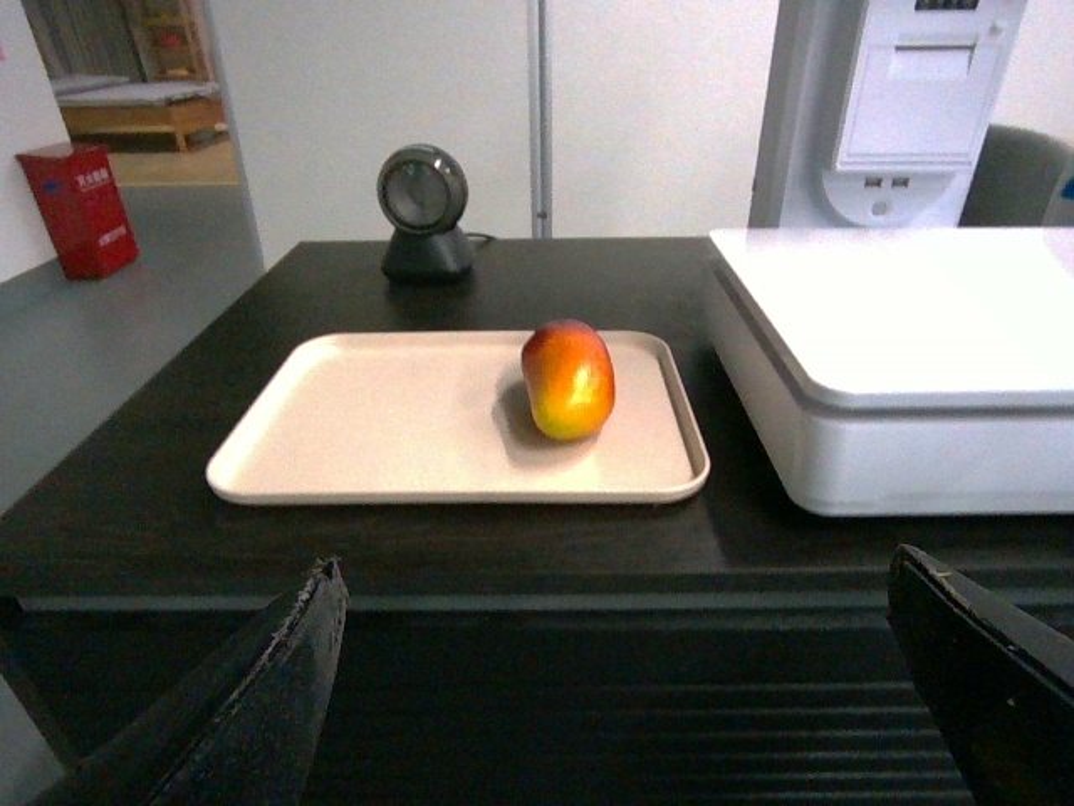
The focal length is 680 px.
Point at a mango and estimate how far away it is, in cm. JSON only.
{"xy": [569, 380], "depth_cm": 42.1}
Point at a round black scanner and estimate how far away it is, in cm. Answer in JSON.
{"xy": [422, 210], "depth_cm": 69.7}
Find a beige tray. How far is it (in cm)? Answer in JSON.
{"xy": [386, 437], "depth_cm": 45.3}
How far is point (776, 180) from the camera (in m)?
0.63
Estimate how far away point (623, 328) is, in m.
0.60
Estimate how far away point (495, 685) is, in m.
0.36
